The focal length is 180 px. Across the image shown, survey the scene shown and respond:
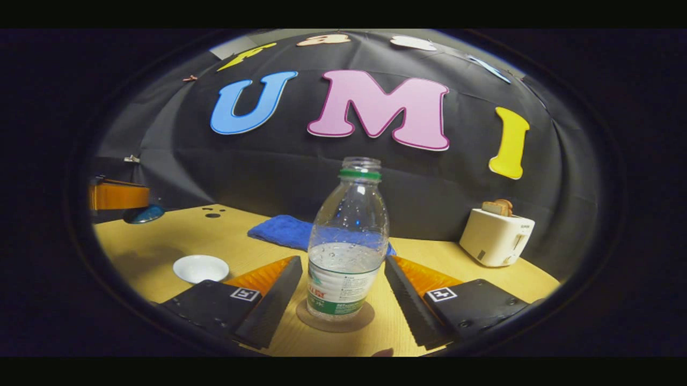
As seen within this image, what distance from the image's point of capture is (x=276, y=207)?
23.60 inches

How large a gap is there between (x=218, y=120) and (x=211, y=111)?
79 millimetres

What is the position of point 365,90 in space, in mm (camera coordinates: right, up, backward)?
(82, 431, -437)

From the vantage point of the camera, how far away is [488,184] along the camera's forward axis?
1.530 feet

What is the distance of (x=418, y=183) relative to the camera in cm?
50.8

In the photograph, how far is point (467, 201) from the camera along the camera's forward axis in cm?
49.7

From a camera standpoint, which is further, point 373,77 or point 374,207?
point 373,77

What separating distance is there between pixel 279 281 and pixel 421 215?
0.537m

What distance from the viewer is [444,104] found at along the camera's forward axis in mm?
414

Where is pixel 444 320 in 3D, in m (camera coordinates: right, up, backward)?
(0.047, -0.056, -0.052)

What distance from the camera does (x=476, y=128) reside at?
0.417 m

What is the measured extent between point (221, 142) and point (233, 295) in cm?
71.5

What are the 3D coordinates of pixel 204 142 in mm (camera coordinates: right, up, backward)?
(-534, 304, -497)

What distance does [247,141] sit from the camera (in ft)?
1.767

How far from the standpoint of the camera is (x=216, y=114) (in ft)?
1.533

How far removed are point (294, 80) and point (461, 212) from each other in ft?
2.615

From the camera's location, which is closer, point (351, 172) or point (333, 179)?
point (351, 172)

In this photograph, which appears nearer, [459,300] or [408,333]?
[459,300]

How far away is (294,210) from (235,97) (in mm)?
593

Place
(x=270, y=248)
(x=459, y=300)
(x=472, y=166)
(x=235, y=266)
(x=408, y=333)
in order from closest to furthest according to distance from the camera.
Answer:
(x=459, y=300) < (x=408, y=333) < (x=235, y=266) < (x=270, y=248) < (x=472, y=166)

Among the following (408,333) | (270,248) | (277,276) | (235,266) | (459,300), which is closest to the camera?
(459,300)

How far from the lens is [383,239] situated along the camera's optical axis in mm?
141

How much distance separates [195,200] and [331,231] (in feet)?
2.371
